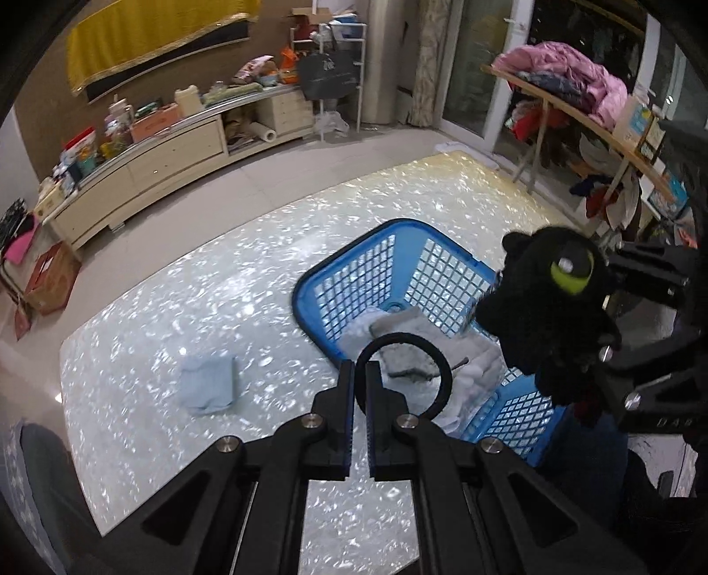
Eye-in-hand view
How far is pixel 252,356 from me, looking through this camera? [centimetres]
I'd estimate 33.7 cm.
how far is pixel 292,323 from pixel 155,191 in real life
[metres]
They're about 1.411 m apart.
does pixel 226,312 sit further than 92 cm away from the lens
No
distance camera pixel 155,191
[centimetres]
It's 110.5 cm away.
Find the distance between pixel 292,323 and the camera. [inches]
14.5 in from the camera.
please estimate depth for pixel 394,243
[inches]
Approximately 12.2 in.
